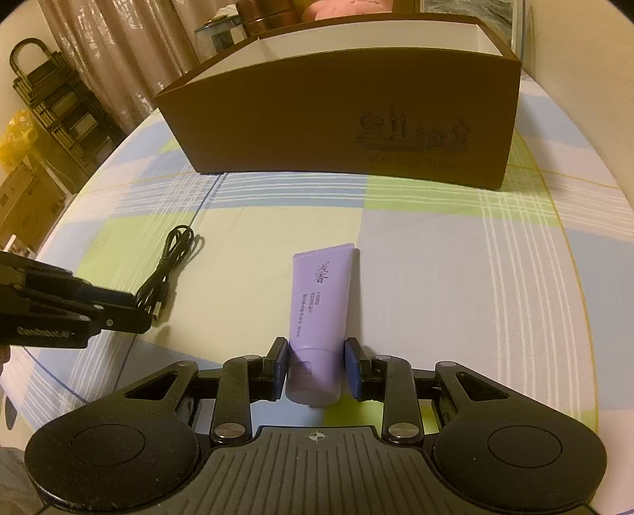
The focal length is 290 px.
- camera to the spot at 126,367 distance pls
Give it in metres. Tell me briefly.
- The distance from the camera to the spot at 126,367 is 0.202 metres.
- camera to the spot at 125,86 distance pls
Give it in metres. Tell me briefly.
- The distance from the camera to the spot at 125,86 is 1.387 metres.
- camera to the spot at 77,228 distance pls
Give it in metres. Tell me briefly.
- The distance from the camera to the spot at 77,228 is 0.366 metres.
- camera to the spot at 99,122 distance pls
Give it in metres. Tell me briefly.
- The distance from the camera to the spot at 99,122 is 1.616 metres.
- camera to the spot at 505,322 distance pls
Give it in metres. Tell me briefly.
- The distance from the camera to the spot at 505,322 is 0.158 metres.
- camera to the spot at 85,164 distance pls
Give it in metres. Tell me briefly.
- The distance from the camera to the spot at 85,164 is 1.565 metres.
